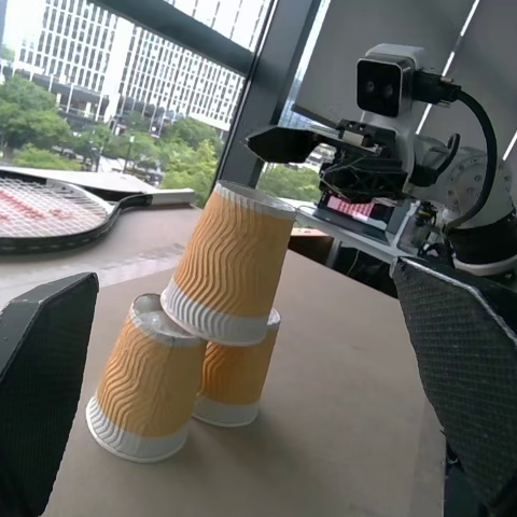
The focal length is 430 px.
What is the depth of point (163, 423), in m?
0.26
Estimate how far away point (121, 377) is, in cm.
25.6
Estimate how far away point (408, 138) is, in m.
0.35
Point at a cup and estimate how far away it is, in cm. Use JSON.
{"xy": [140, 406], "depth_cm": 25.3}
